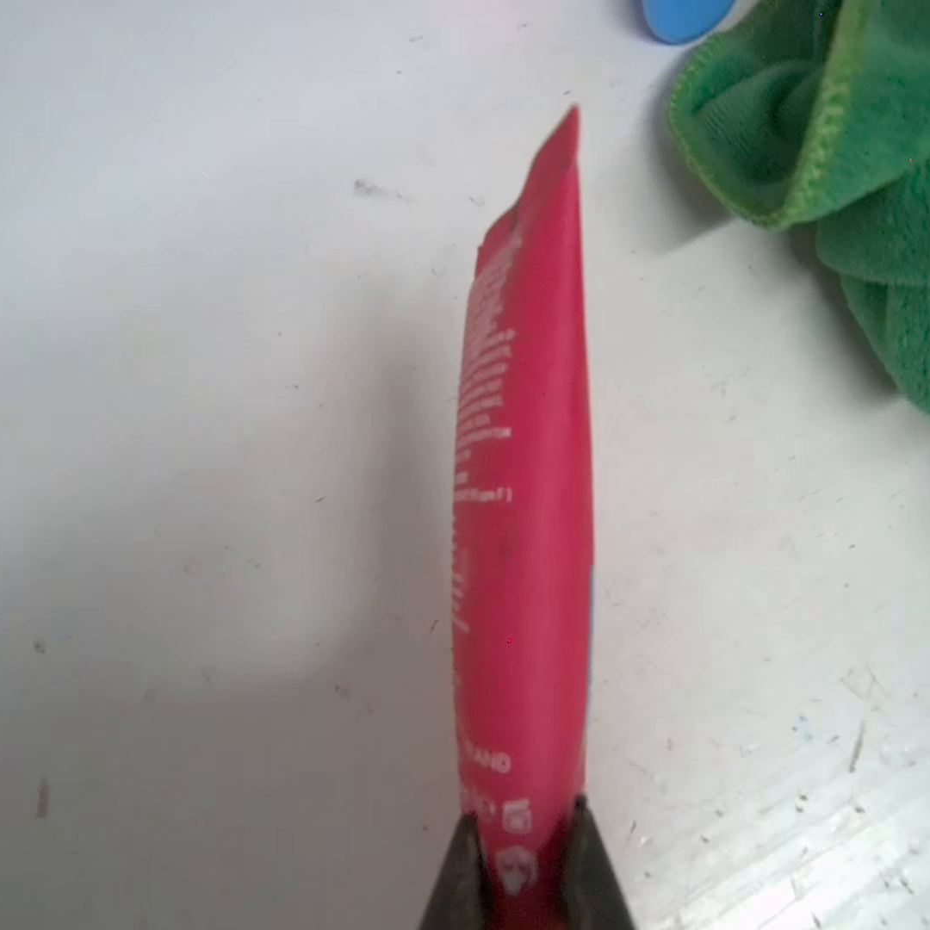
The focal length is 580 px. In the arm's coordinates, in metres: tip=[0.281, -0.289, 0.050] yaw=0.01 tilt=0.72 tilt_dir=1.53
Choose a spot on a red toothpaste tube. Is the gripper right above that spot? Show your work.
Red toothpaste tube: pixel (524, 537)
Spot straight below the gripper: (517, 835)
Gap right in the image ≈ 0.000 m
Gap up in the image ≈ 0.041 m
Image right, in the arm's axes = (cos(yaw), sin(yaw)) = (cos(0.01), sin(0.01)) = (1.000, 0.010)
Image up, in the arm's axes = (-sin(yaw), cos(yaw)) = (-0.010, 1.000)
Move = gap right × image right + gap up × image up = 0.000 × (1.000, 0.010) + 0.041 × (-0.010, 1.000) = (0.000, 0.041) m
Target = tip + move = (0.281, -0.289) + (0.000, 0.041) = (0.281, -0.248) m
Length of the move = √(0.000² + 0.041²) = 0.041 m
Lined up (within 0.02 m)? 0.041 ≥ 0.02, so no
